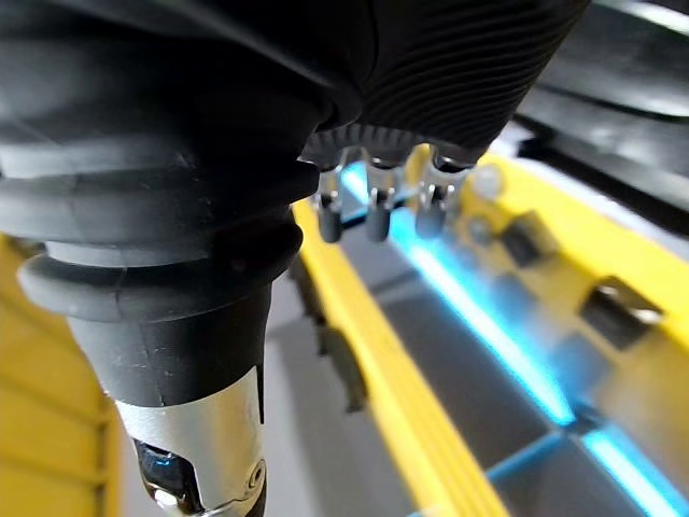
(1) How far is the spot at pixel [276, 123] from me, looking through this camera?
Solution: That's 0.053 m.
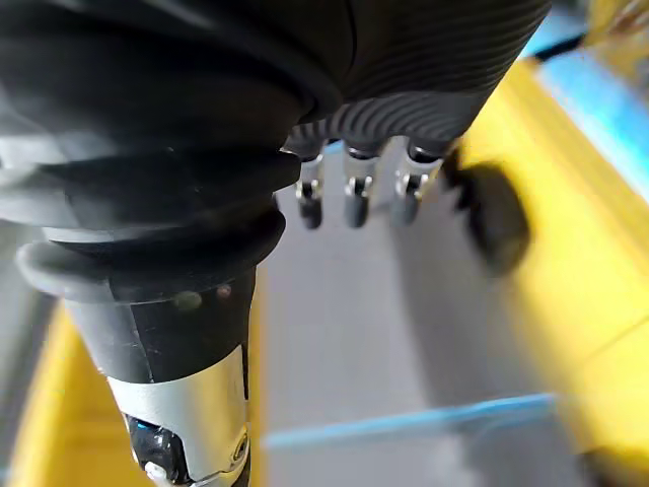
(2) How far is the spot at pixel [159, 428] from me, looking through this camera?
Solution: That's 0.068 m.
